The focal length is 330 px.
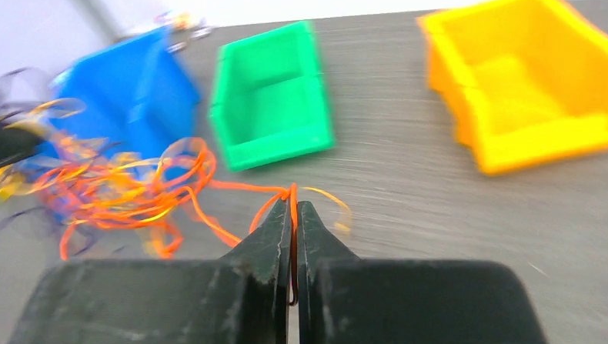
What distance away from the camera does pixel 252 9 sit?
63.4cm

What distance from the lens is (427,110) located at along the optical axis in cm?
38.5

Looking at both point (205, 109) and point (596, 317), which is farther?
point (205, 109)

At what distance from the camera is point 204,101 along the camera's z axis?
0.52 meters

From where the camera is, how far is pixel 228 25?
676mm

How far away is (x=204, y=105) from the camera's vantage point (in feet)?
1.69

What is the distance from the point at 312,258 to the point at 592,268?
274 millimetres

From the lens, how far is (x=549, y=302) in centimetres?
24.3

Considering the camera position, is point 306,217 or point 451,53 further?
point 451,53

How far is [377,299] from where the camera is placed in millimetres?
32

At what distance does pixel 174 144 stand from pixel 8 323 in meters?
0.27

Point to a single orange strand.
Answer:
(250, 187)

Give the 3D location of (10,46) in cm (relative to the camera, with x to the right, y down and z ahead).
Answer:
(-58.4, -24.9, 64.9)

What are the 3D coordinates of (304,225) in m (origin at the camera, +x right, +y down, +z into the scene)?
(0.000, 0.018, 0.109)

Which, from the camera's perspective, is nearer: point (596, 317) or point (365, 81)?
point (596, 317)

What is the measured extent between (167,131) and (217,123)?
0.08m

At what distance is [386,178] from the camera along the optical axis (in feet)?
1.13

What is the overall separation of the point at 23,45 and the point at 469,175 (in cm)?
85.3
